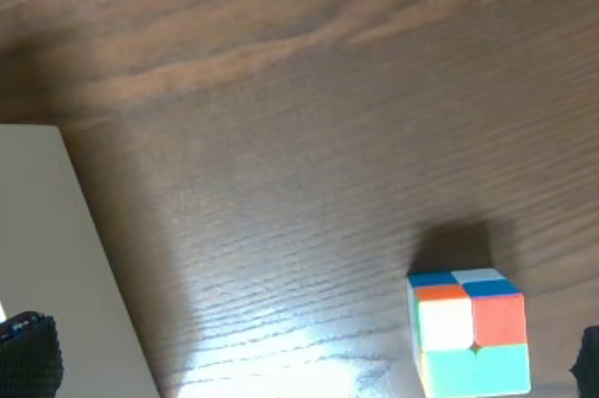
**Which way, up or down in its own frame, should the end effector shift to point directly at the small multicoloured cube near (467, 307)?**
Down.

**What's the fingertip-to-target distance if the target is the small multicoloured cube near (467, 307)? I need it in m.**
0.186 m.

